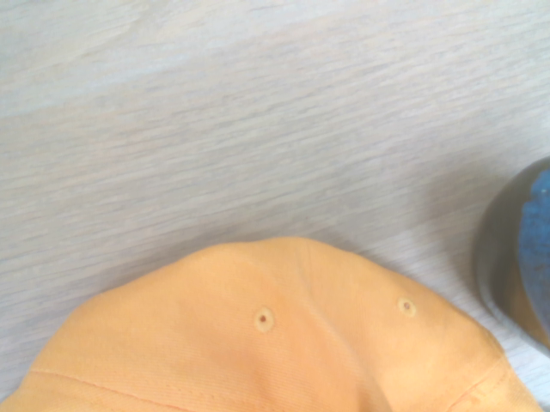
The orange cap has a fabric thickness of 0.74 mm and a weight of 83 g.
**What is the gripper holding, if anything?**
No gripper fingers are in view, and nothing can be seen being held.

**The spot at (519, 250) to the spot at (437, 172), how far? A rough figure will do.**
59mm

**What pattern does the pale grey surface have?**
Streaky wood grain

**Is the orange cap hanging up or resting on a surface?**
Resting on a surface

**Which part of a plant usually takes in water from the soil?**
The roots

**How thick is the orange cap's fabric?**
The cap's fabric is 0.74 mm thick.

